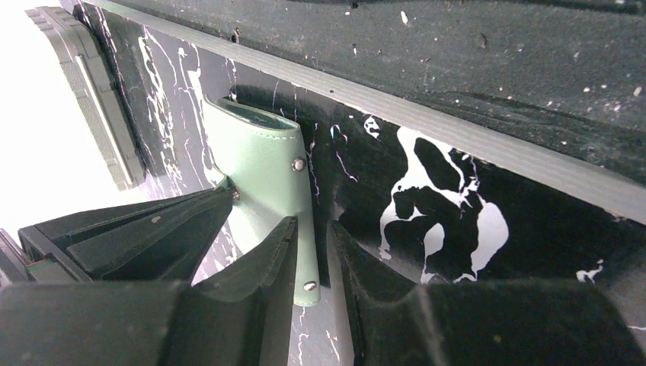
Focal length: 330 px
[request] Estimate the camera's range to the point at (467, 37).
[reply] around 9.0 centimetres
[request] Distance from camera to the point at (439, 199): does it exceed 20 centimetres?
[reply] no
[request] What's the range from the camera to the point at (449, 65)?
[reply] around 9.7 centimetres
